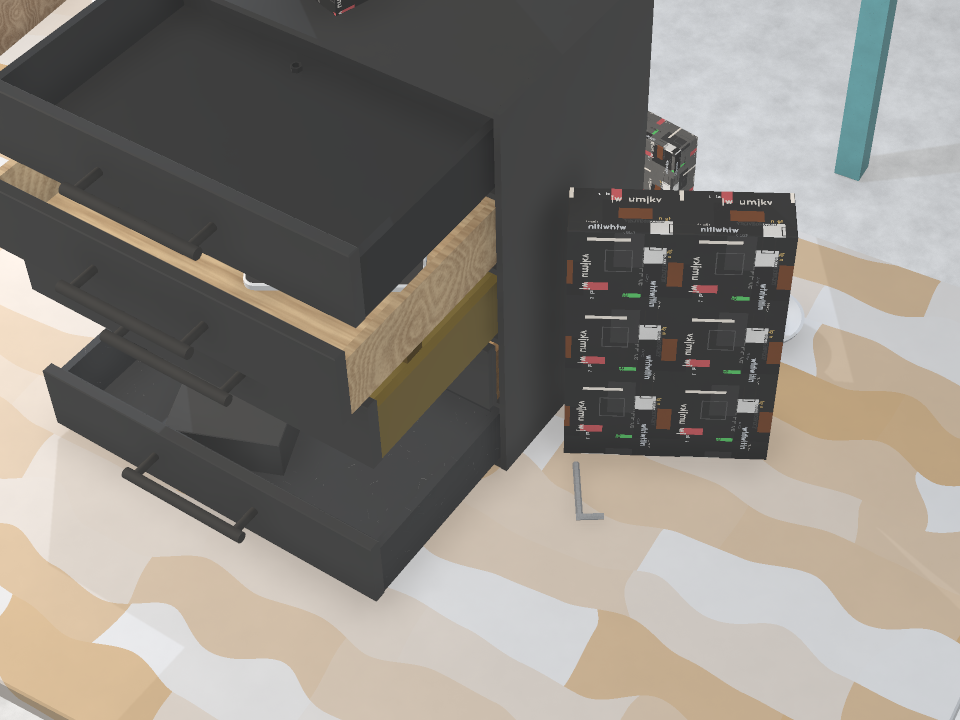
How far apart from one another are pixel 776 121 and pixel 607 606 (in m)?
2.042

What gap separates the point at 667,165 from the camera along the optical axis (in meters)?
1.775

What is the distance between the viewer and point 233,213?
1356 mm

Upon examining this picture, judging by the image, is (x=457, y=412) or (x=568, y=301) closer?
(x=568, y=301)

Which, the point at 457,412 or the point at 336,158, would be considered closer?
the point at 336,158

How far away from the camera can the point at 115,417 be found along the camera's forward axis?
166.8 centimetres

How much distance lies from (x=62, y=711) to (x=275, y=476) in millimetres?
293

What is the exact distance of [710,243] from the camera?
1510mm

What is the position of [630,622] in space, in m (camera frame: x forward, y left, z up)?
(1.588, -0.130, -0.228)

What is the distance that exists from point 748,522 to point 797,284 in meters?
0.315

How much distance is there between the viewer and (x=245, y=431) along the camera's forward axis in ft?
5.501

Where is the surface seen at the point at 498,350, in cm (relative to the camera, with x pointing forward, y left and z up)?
(159.1, -1.6, 0.8)

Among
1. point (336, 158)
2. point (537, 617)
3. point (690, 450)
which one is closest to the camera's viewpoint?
point (336, 158)

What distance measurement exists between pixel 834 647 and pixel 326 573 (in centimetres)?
44.6

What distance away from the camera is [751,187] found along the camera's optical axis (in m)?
3.350

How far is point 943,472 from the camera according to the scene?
5.557 ft

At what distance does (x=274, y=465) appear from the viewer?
1.687 meters
